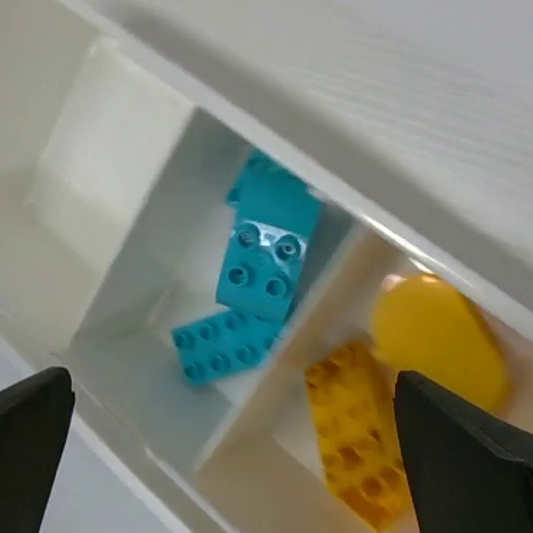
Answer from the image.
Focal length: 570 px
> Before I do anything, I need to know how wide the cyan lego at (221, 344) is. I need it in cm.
2.9 cm.
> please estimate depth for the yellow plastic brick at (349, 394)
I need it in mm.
242 mm.
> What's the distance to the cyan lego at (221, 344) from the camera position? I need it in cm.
27.3 cm.
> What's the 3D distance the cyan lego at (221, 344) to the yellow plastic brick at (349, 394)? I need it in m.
0.067 m.
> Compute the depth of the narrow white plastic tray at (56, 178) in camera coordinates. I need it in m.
0.343 m.
